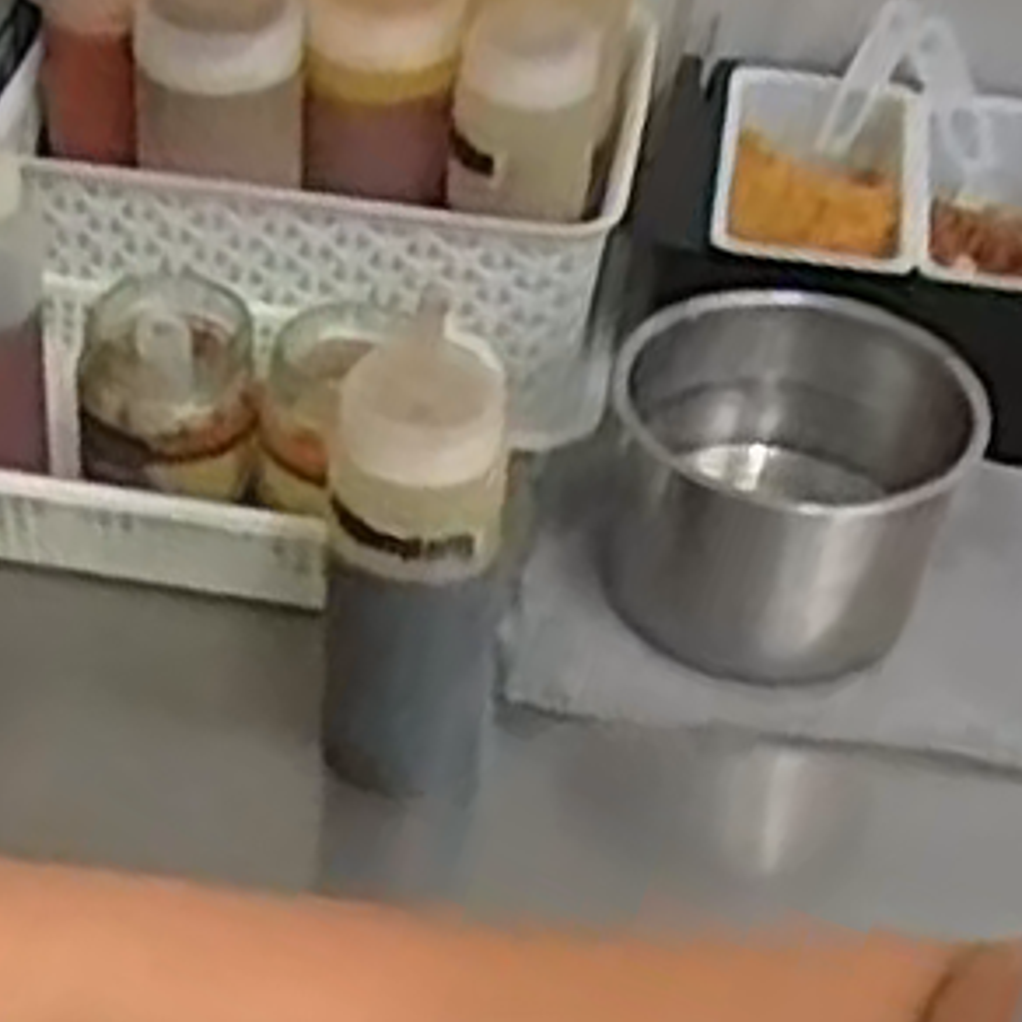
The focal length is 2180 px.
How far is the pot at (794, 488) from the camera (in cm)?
77.2
